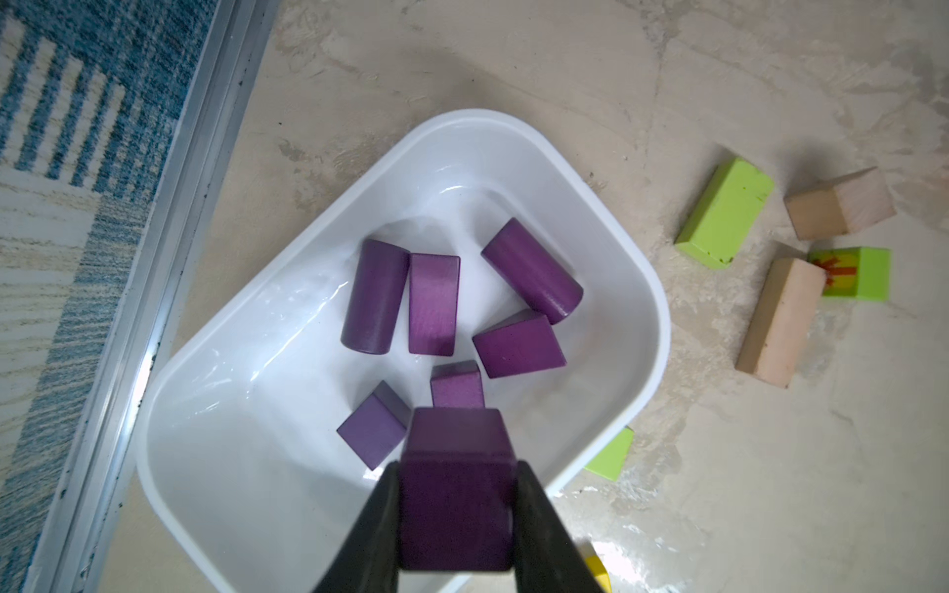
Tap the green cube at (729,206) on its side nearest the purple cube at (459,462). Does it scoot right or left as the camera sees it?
Right.
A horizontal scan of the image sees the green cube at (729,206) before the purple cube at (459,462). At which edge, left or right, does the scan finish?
Left.
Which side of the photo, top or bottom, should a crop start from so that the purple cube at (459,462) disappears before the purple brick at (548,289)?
Bottom.
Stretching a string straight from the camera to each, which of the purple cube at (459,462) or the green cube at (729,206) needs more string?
The green cube.
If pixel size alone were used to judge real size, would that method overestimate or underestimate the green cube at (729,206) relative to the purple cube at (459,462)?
Underestimate.
